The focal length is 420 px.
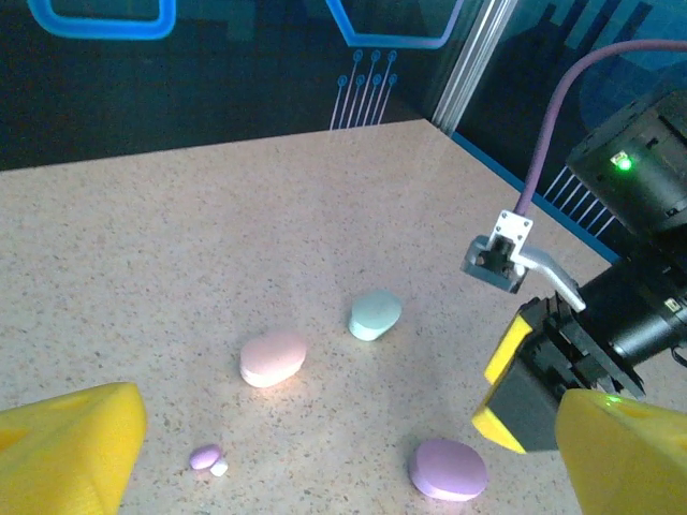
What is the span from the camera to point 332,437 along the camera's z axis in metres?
0.340

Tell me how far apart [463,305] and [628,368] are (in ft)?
0.826

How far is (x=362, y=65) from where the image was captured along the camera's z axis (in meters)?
0.654

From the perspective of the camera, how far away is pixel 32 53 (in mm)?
402

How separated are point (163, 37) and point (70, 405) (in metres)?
0.493

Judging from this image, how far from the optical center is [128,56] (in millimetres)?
452

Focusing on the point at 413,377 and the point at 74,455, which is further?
the point at 413,377

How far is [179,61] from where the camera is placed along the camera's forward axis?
1.602 ft

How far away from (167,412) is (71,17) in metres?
0.384

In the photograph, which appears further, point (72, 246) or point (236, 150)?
point (236, 150)

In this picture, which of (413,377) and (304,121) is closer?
(413,377)

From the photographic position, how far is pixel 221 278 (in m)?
0.427

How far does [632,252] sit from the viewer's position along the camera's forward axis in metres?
0.254

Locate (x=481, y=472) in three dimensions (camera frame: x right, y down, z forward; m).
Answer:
(0.108, 0.169, 0.325)

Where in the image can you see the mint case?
(375, 314)

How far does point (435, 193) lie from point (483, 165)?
0.569ft

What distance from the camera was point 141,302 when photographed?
0.383 m

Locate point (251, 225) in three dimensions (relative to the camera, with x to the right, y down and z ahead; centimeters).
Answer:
(-10.8, -3.6, 49.3)
